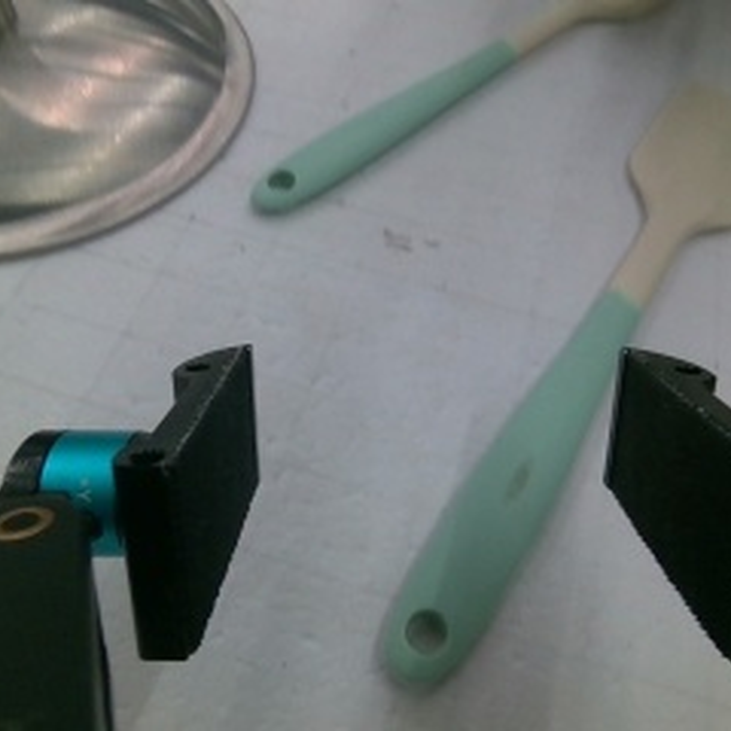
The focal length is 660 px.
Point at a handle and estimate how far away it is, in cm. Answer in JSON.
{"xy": [482, 540], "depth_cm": 14.0}
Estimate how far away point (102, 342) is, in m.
0.159
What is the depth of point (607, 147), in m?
0.208
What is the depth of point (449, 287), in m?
0.175
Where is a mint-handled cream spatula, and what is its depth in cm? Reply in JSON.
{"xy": [705, 162], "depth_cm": 20.8}
